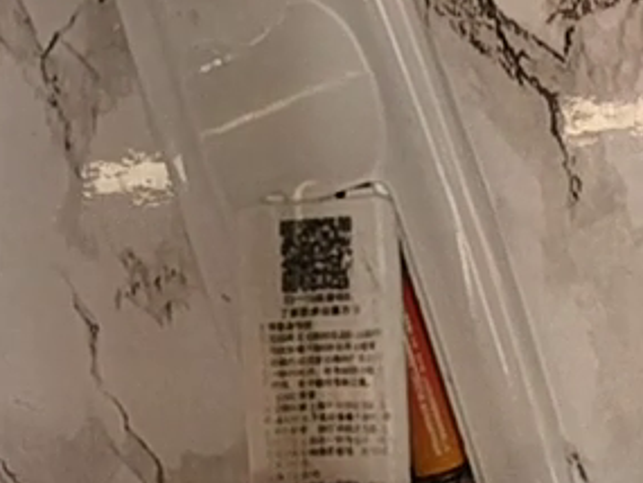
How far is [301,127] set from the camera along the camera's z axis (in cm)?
11.4

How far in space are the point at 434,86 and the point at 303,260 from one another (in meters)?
0.033

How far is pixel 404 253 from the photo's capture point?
11.3cm

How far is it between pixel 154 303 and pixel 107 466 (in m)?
0.039

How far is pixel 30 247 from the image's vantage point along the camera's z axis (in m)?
0.153

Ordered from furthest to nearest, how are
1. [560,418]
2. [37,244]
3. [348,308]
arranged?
1. [37,244]
2. [560,418]
3. [348,308]

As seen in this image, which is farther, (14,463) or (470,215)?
(14,463)

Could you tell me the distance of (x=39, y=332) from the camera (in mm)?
155

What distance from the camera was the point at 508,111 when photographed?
0.126 meters

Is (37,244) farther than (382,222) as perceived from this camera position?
Yes

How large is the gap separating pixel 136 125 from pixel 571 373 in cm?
9.4

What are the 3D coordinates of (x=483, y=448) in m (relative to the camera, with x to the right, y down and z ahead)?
(0.025, 0.032, 0.114)

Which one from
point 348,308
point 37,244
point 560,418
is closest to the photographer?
point 348,308

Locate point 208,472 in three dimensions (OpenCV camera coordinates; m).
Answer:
(-0.022, 0.047, 0.149)

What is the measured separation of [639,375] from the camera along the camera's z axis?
12.6cm

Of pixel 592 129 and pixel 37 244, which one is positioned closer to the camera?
pixel 592 129

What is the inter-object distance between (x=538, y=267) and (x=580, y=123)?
0.026 metres

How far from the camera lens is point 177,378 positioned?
148 mm

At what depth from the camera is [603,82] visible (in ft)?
0.399

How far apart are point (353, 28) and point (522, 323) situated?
5.7 cm

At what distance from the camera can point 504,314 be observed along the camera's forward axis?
4.70 inches

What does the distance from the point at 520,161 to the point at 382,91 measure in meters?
0.030

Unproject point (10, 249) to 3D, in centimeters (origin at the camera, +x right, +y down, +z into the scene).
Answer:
(-6.7, 0.3, 15.5)
